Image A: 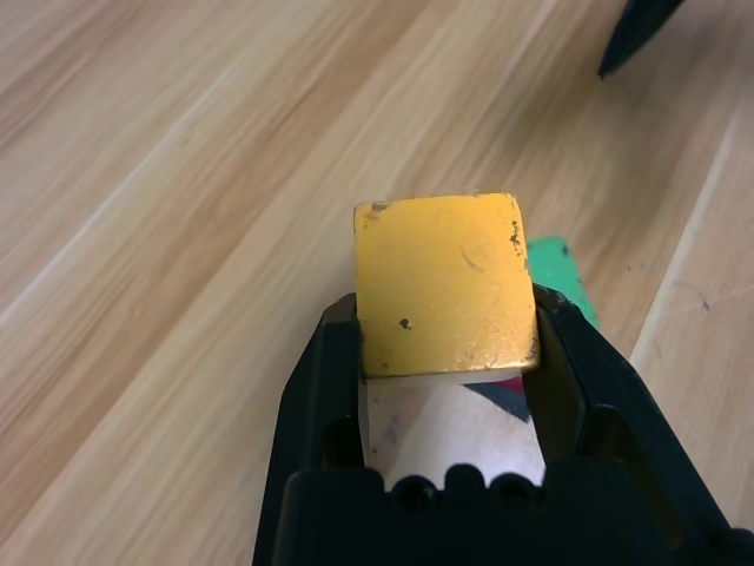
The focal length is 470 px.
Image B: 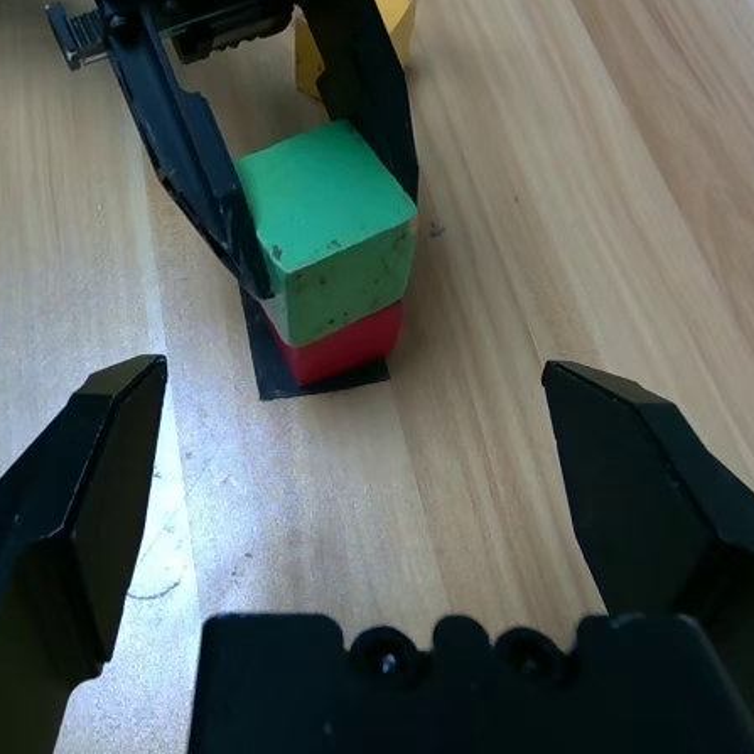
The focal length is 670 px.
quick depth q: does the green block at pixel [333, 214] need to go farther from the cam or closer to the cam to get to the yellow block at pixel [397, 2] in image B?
farther

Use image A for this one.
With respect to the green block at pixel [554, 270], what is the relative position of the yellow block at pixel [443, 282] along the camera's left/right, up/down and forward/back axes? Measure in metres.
left: 0.086 m, down: 0.007 m and back: 0.159 m

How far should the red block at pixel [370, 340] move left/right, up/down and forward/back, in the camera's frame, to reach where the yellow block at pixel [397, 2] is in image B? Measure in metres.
right: 0.016 m, up: 0.140 m and forward: 0.043 m

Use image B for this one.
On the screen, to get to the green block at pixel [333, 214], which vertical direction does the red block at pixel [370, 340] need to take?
up

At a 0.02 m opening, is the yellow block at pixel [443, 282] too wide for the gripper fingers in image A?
yes

